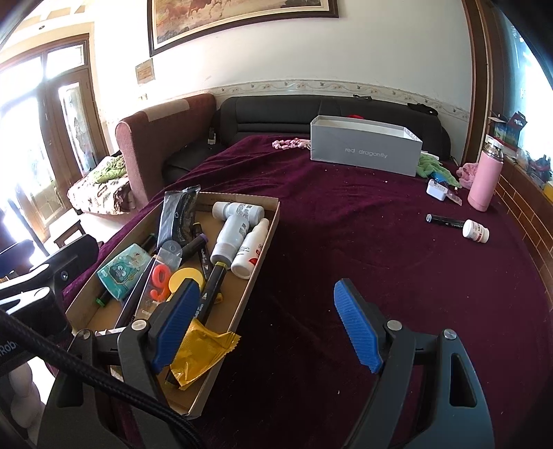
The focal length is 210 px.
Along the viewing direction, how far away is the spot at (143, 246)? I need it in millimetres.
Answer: About 280 millimetres.
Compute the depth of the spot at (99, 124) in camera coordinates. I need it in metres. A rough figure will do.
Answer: About 2.07 metres.
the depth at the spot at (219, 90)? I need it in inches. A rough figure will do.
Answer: About 63 inches.
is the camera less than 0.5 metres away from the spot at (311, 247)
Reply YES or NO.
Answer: YES.
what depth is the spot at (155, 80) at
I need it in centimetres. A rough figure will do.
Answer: About 164 centimetres.
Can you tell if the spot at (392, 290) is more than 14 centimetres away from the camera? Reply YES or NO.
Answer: YES.
